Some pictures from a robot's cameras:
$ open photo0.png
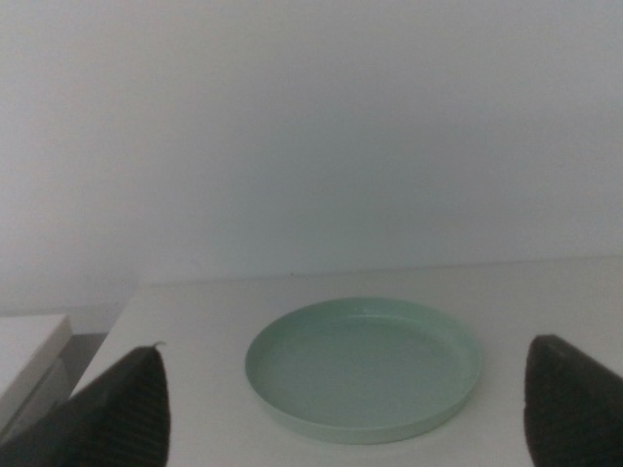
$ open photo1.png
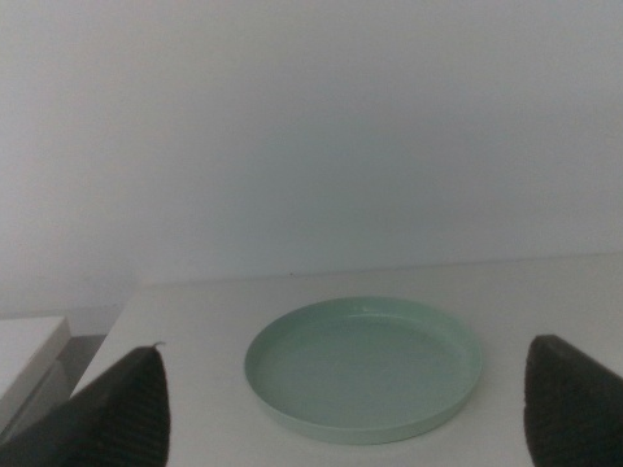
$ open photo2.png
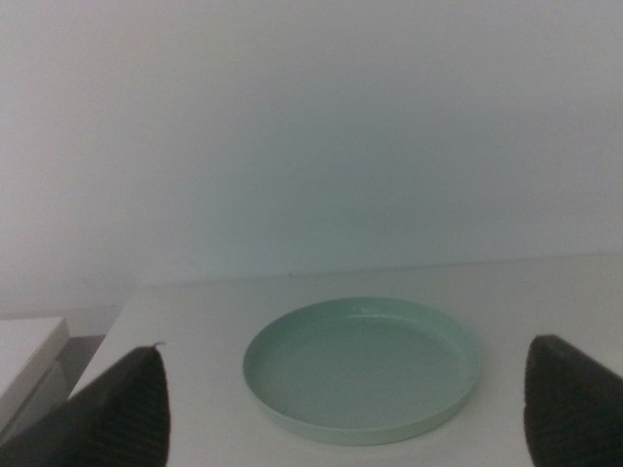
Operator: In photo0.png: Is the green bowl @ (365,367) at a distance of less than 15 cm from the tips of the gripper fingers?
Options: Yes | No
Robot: No
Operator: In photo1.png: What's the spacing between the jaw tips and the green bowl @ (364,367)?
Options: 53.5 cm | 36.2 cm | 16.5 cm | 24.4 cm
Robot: 36.2 cm
